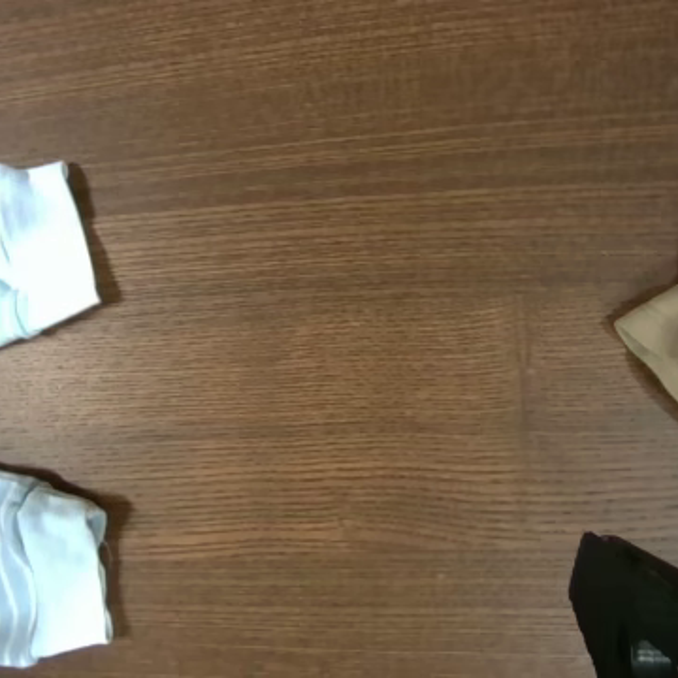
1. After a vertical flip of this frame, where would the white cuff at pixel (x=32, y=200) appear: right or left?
left
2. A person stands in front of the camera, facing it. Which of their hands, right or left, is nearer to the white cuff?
right
